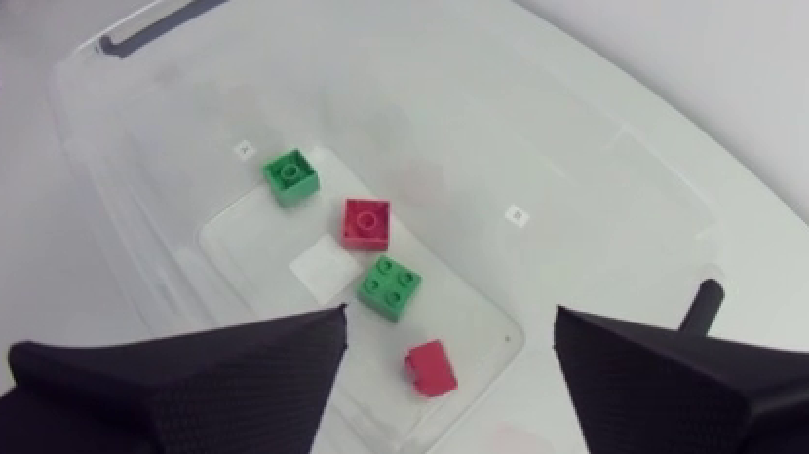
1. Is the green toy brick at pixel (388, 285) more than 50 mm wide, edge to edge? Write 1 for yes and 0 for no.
0
